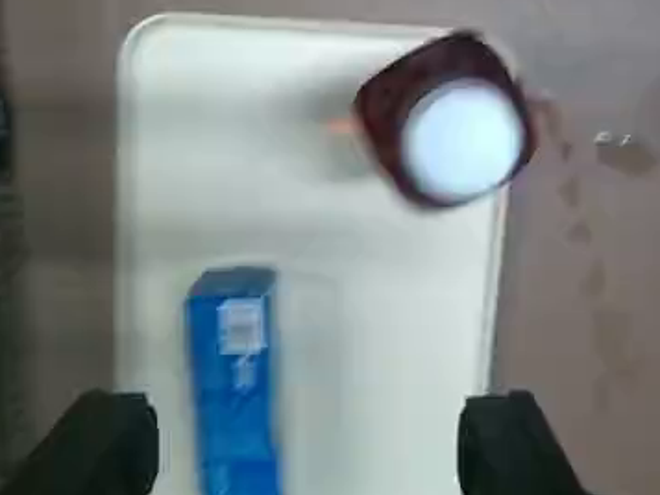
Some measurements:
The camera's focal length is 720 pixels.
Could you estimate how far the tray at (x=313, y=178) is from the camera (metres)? Around 0.494 m.
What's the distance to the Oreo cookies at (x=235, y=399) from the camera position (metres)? Around 0.478 m.
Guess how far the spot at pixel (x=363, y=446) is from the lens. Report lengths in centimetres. The camera is 54.3 cm from the spot at pixel (x=363, y=446).
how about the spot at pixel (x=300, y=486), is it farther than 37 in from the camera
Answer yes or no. No
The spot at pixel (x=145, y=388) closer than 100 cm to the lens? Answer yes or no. Yes
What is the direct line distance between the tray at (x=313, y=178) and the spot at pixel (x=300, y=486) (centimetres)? Roughly 23.5 cm.
